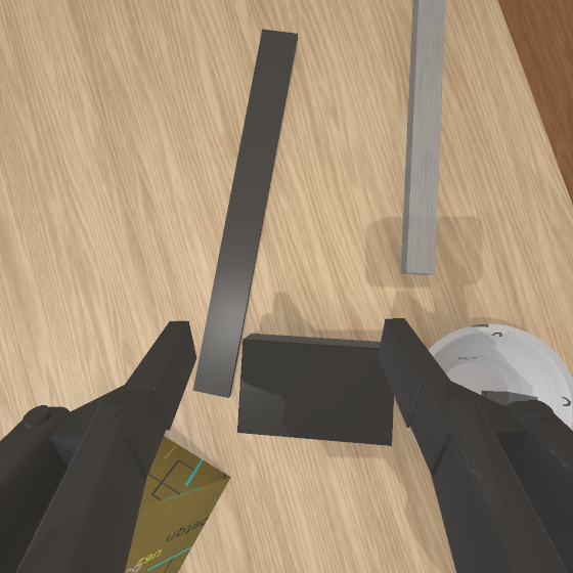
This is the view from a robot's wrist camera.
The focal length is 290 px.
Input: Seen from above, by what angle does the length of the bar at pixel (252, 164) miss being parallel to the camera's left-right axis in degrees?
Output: 80
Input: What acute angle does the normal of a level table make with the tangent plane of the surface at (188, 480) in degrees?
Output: 0
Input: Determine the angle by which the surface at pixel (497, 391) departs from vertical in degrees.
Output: 90
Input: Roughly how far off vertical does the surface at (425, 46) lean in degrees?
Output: 90
